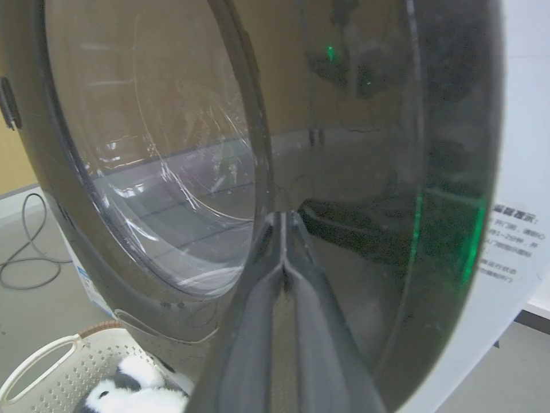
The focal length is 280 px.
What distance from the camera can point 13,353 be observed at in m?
0.533

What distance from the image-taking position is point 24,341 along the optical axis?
1.823 feet

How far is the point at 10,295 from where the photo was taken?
644 mm

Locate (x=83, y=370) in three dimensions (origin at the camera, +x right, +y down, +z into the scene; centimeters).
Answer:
(-29.4, 25.3, 42.3)

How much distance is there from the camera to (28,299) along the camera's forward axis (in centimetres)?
64.2

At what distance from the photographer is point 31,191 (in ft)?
3.062

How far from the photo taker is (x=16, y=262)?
0.736 meters

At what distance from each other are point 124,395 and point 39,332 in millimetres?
328

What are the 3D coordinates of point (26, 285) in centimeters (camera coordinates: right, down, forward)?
(-61.2, 19.4, 67.5)

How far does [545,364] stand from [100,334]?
912 mm

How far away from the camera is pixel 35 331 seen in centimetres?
57.6

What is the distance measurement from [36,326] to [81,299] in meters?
0.094

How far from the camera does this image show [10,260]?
73.7cm

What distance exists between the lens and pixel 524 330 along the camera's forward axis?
2.192ft

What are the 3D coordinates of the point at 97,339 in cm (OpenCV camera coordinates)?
(-27.8, 20.8, 43.4)
